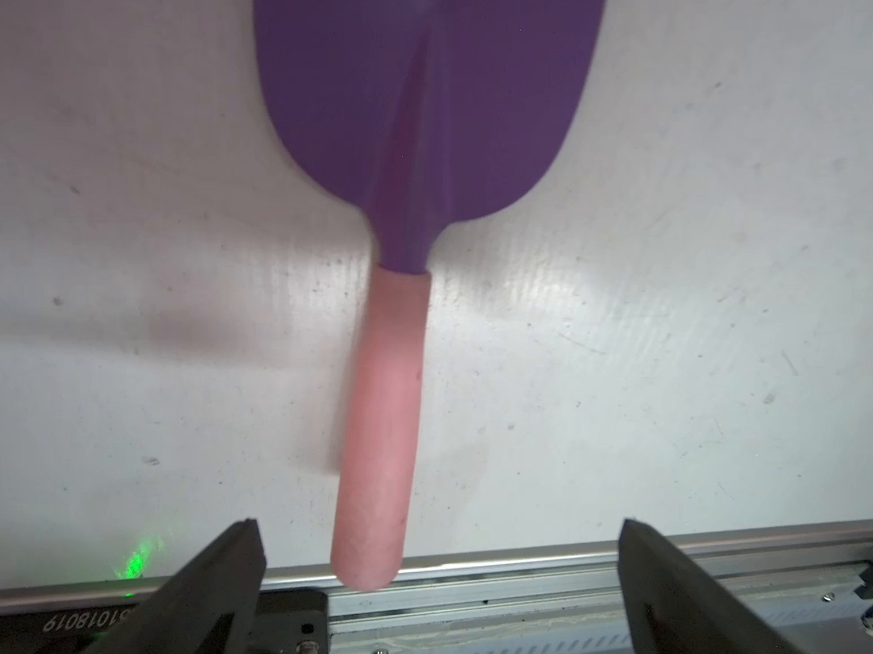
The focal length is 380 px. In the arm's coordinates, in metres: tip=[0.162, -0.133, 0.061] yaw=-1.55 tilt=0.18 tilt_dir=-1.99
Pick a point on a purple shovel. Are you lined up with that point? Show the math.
Purple shovel: at (401, 348)
Spot straight below the gripper: (421, 449)
Gap right in the picture ≈ -0.004 m
Gap up in the picture ≈ 0.034 m
Picture right, in the arm's axes = (cos(yaw), sin(yaw)) = (cos(-1.55), sin(-1.55)) = (0.021, -1.000)
Picture up, in the arm's axes = (-sin(yaw), cos(yaw)) = (1.000, 0.021)
Move = gap right × picture right + gap up × picture up = -0.004 × (0.021, -1.000) + 0.034 × (1.000, 0.021) = (0.034, 0.005) m
Target = tip + move = (0.162, -0.133) + (0.034, 0.005) = (0.196, -0.128) m
Distance to move = √(0.034² + 0.005²) = 0.034 m
Lined up (within 0.02 m)? 0.034 ≥ 0.02, so no
